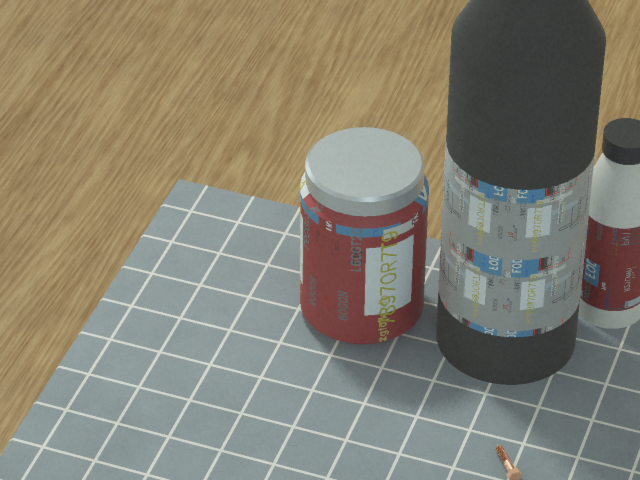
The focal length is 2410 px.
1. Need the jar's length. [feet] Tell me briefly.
Around 0.4 feet, longest side.
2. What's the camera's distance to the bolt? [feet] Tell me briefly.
The camera is 4.7 feet from the bolt.
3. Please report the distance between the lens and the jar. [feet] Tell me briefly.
It's about 4.8 feet away.
